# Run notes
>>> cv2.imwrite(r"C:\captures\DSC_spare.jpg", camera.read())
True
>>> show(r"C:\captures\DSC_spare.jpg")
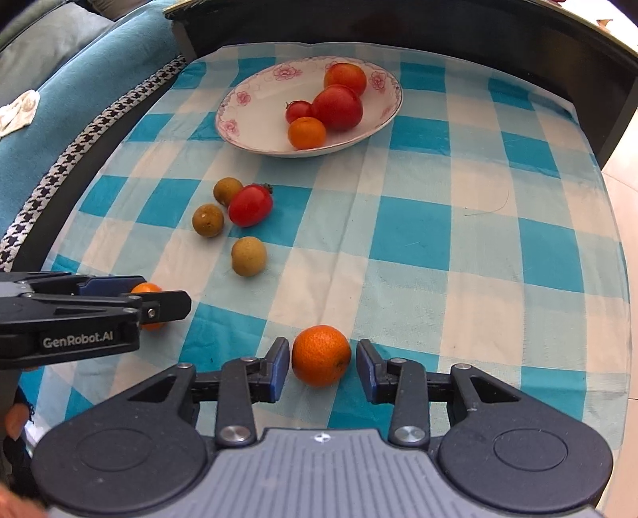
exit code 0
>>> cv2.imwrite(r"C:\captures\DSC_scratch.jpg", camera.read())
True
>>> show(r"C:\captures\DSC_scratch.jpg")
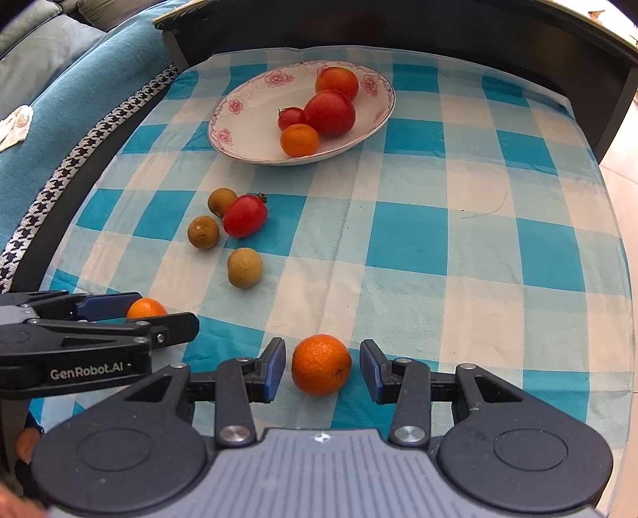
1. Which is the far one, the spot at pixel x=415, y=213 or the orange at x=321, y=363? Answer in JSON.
{"result": "spot at pixel x=415, y=213"}
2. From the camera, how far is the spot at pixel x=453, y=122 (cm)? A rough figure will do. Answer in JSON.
{"result_cm": 25}
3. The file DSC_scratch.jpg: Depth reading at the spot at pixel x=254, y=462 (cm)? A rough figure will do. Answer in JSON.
{"result_cm": 5}
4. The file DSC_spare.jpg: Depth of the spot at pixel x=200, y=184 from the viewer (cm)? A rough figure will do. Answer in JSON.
{"result_cm": 26}
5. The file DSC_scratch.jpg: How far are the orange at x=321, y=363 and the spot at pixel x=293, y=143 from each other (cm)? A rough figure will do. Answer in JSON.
{"result_cm": 18}
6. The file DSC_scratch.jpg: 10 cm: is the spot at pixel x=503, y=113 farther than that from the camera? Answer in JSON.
{"result": true}
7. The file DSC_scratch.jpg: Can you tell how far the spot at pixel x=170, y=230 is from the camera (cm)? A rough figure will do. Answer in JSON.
{"result_cm": 25}
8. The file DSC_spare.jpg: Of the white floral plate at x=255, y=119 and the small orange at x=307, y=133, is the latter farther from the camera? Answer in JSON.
{"result": false}
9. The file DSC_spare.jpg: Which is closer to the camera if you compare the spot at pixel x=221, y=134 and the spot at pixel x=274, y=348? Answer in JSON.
{"result": "spot at pixel x=274, y=348"}
